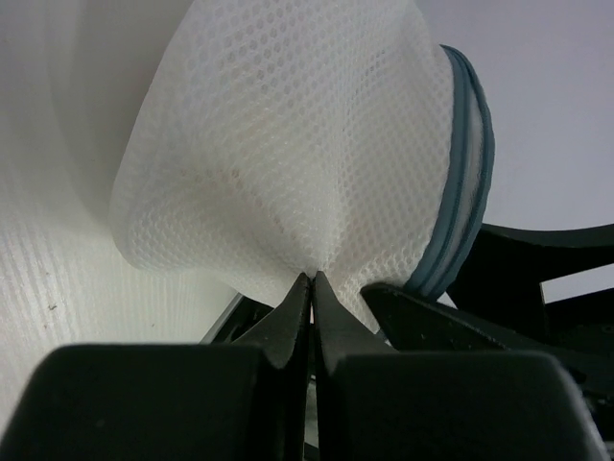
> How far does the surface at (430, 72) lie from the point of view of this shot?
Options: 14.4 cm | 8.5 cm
14.4 cm
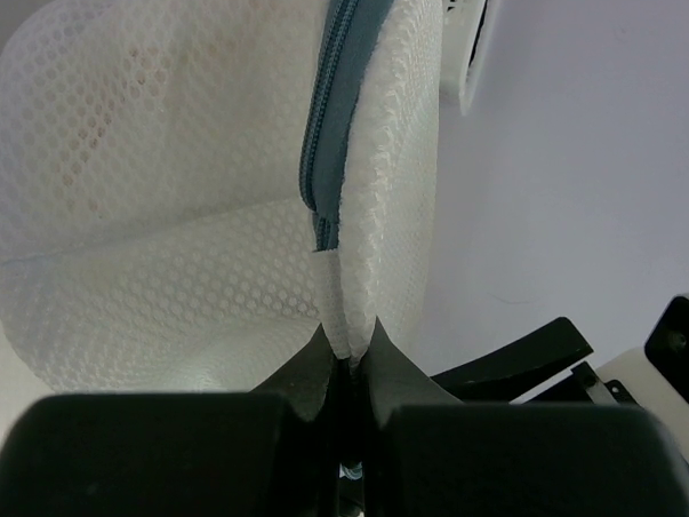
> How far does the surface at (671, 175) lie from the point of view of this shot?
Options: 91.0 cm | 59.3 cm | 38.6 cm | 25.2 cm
59.3 cm
